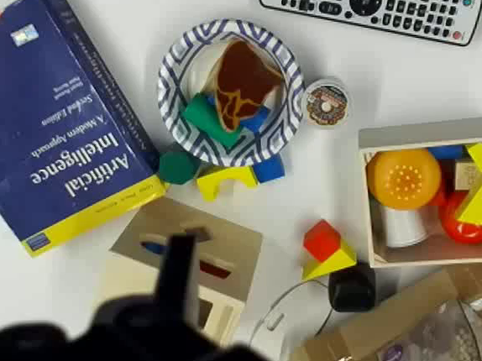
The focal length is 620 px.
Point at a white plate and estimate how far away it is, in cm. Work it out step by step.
Pixel: (170, 89)
Opposite edges: (219, 166), (243, 19)
Size in pixels = sqrt((243 - 219)^2 + (166 - 19)^2) = 149 px
Real size ≈ 15.4 cm
Depth = focal length * real size / size in pixels = 620 * 15.4 / 149 = 64.1 cm
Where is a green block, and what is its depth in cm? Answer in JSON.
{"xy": [206, 117], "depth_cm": 63.2}
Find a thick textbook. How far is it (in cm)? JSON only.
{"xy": [34, 125], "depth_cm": 64.3}
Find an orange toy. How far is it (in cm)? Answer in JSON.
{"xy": [407, 178], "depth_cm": 60.6}
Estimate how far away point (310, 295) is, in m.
0.739
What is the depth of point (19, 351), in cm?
10.3
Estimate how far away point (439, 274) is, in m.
0.685
